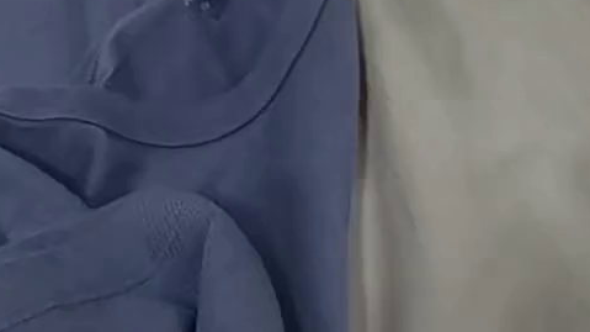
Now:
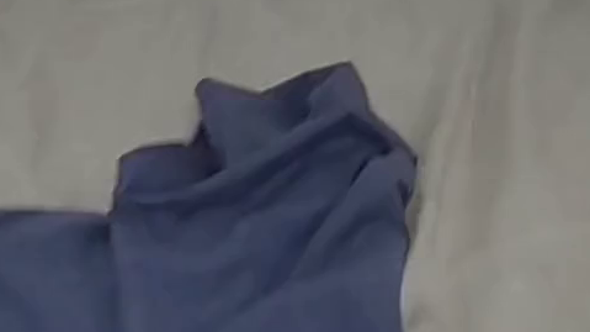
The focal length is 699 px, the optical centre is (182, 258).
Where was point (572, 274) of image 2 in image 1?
out of view
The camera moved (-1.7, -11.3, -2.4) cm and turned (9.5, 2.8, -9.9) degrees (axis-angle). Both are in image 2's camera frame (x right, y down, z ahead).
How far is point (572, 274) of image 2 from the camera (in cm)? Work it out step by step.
In image 1: out of view, so can't triangulate
Depth ≈ 31.9 cm
